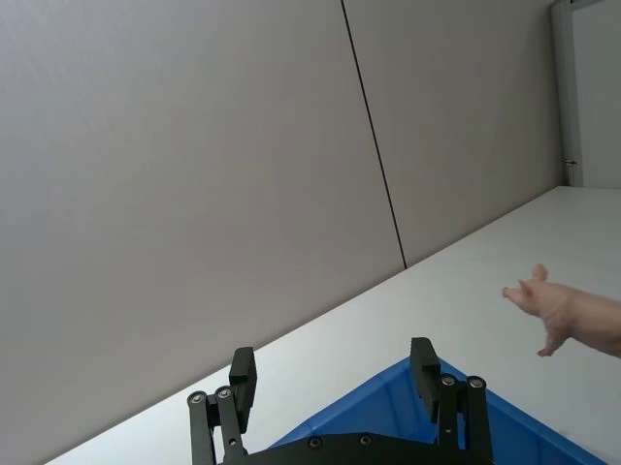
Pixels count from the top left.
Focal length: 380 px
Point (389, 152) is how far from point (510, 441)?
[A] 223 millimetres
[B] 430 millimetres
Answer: B
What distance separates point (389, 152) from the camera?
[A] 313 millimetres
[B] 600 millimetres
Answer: B
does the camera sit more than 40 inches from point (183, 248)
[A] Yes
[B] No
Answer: B
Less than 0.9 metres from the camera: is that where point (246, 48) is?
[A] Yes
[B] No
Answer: A
